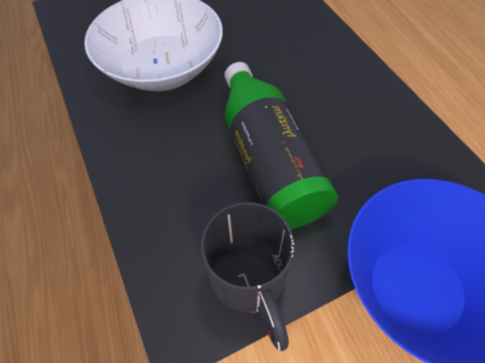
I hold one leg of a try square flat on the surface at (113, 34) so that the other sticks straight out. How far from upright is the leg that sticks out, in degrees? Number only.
54
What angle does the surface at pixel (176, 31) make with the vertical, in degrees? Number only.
41
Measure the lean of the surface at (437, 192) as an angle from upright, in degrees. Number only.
28
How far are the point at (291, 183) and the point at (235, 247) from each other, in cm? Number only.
8.5
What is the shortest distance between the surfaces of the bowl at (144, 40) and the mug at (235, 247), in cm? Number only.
18.6
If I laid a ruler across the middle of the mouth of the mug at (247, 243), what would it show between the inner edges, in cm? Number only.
6.7
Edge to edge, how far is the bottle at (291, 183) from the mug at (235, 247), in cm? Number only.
0.8
